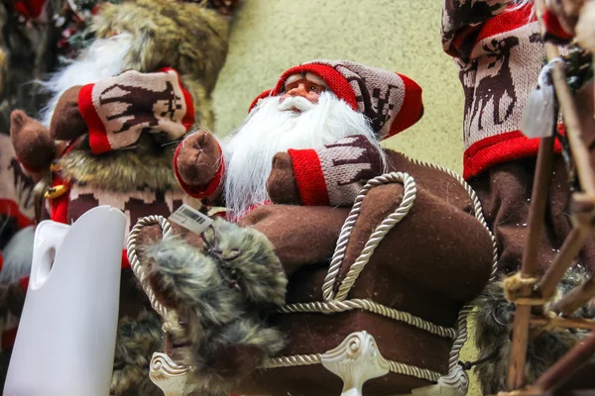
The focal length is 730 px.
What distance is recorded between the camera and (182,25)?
1308mm

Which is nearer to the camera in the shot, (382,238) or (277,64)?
(382,238)

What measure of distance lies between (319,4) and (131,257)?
0.79 metres

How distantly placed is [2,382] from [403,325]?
35.9 inches

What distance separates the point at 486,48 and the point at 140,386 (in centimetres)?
69

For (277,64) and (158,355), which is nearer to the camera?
(158,355)

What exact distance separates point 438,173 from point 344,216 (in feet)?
0.56

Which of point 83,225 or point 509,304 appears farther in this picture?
point 83,225

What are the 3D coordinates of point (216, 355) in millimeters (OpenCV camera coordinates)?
(-76, 149, 691)

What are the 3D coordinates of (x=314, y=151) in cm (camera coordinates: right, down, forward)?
(2, -5, 84)

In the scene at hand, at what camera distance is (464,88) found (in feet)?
3.35

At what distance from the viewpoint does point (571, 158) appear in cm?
57

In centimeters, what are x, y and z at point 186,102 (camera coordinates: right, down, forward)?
(-19, -16, 124)

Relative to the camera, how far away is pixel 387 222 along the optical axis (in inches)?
29.1

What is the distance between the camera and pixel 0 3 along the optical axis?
150 centimetres

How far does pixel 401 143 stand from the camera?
1.32 meters

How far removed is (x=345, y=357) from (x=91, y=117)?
64 cm

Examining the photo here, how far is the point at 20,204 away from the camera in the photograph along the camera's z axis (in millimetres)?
1457

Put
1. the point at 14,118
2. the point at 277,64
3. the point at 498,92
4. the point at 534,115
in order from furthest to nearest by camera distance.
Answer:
the point at 277,64 > the point at 14,118 > the point at 498,92 > the point at 534,115

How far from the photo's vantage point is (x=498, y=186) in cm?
90

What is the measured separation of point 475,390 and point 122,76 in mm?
731

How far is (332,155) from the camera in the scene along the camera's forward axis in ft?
2.76

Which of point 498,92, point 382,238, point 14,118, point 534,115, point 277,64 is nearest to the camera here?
point 534,115
